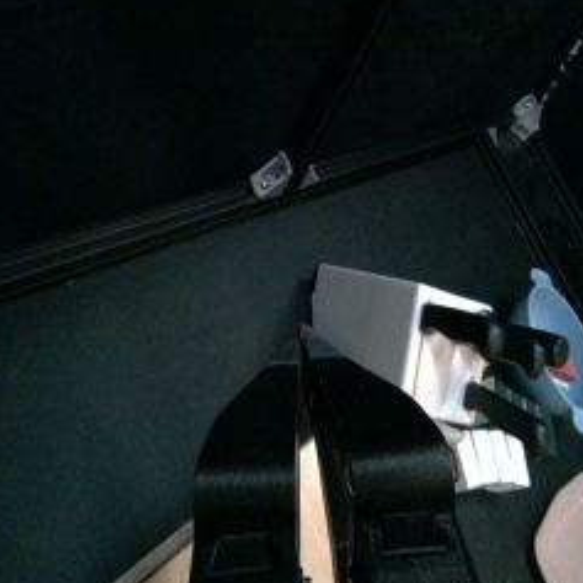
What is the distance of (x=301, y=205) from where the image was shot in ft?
1.355

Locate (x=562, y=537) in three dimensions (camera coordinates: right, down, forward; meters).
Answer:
(0.304, 0.208, 0.428)

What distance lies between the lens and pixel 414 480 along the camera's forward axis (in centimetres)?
7.2

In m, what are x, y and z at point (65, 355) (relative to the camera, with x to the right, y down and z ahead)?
(-0.162, 0.034, 0.275)

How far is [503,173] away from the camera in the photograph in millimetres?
601

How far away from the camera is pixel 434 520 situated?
0.235 ft

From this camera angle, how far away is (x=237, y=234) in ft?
1.207

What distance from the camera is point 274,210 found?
39.5 centimetres

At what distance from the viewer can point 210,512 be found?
7.0cm

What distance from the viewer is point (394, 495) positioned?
0.234 feet

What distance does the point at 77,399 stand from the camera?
0.881ft

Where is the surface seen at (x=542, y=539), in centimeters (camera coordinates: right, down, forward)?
(27.1, 20.2, 41.2)
